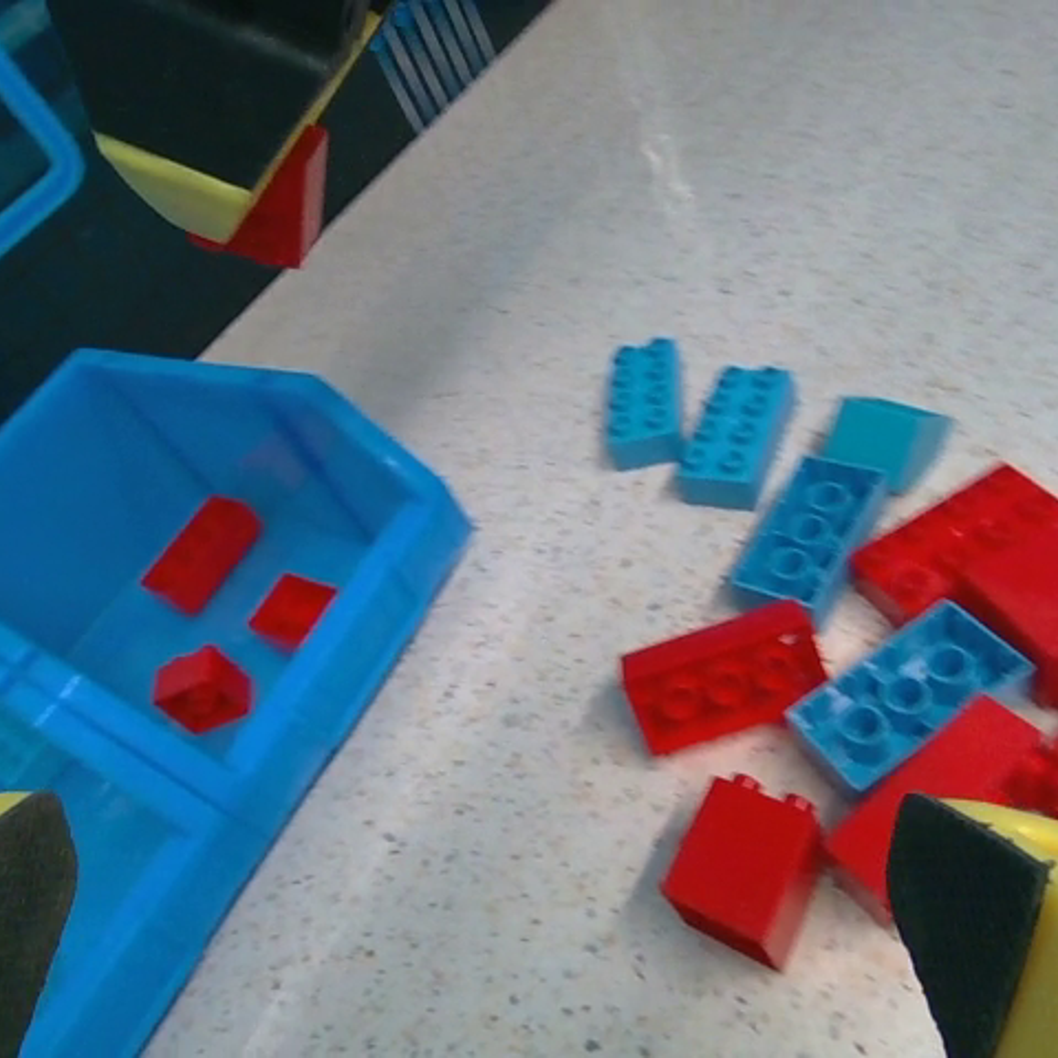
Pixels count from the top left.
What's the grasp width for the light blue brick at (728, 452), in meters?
About 0.033 meters
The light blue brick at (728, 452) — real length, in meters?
About 0.063 meters
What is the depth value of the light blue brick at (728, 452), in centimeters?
About 34.6 centimeters
